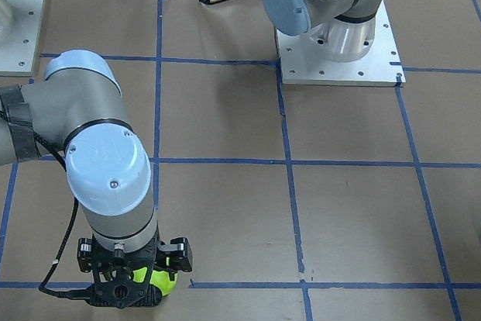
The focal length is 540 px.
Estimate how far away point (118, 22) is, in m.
1.145
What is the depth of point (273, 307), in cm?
84.5
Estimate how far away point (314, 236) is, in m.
0.909
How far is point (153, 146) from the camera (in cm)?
98.7
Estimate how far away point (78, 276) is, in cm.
85.5
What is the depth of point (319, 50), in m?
1.090
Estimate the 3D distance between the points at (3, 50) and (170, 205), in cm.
48.0
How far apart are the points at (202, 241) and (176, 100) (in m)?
0.302
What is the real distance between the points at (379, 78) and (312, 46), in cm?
14.9
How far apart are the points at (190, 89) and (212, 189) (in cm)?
23.1
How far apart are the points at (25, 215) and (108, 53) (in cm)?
39.1
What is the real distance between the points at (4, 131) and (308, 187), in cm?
57.4
